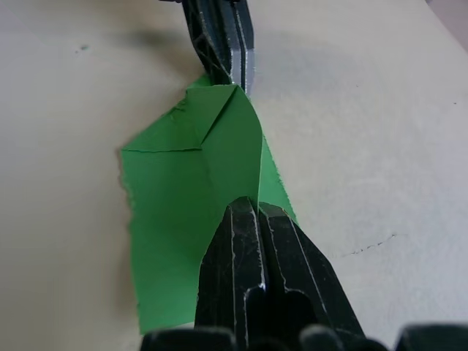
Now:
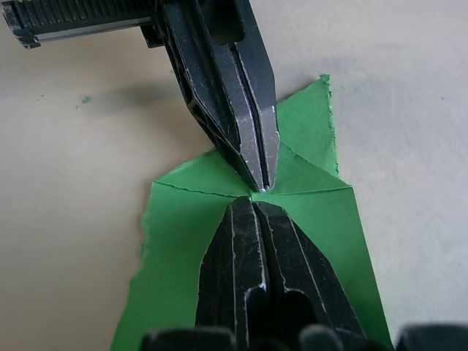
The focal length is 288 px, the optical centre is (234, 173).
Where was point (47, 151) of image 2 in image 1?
[50, 84]
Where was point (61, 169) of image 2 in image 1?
[63, 100]
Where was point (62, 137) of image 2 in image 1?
[63, 75]
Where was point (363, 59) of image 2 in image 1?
[305, 56]
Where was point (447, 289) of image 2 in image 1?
[345, 207]
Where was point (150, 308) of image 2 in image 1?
[138, 203]
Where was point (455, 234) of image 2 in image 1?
[354, 175]
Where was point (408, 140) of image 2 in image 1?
[330, 114]
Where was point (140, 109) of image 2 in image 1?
[131, 64]
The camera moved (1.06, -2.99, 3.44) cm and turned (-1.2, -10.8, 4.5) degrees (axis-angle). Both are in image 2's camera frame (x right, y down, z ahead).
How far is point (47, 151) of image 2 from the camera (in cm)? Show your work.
In image 1: (50, 84)
Lens distortion: small
Corrected for the turn = (50, 84) rotated by (1.2, 10.8, -4.5) degrees = (112, 98)
Disparity in x = 112 - 47 = 65 px
Pixels from centre = 112 - 234 = -122 px
Depth = (focal length × move right - pixels from centre × move ahead) / disparity = (288 × 1.06 - (-122) × 3.44) / 65 = (305.28 - (-419.68)) / 65 = 724.96 / 65 = 11.2 cm
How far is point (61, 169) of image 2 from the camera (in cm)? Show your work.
In image 1: (63, 100)
Lens distortion: small
Corrected for the turn = (63, 100) rotated by (1.2, 10.8, -4.5) degrees = (124, 111)
Disparity in x = 124 - 61 = 63 px
Pixels from centre = 124 - 234 = -110 px
Depth = (focal length × move right - pixels from centre × move ahead) / disparity = (288 × 1.06 - (-110) × 3.44) / 63 = (305.28 - (-378.4)) / 63 = 683.68 / 63 = 10.9 cm
